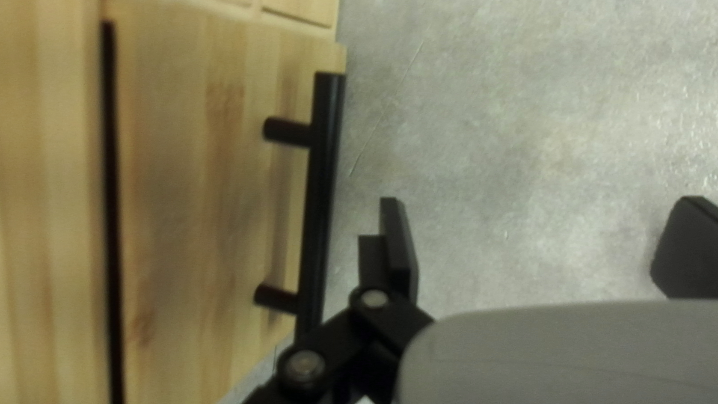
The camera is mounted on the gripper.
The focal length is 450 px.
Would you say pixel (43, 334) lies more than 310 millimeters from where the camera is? No
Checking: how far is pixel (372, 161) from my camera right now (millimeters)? 270 millimeters
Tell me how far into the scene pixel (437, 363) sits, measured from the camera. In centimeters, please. 7.7 centimeters
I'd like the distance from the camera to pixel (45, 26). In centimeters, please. 11.8 centimeters
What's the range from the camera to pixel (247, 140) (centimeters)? 18.0 centimeters
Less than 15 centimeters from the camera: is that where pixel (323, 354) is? Yes
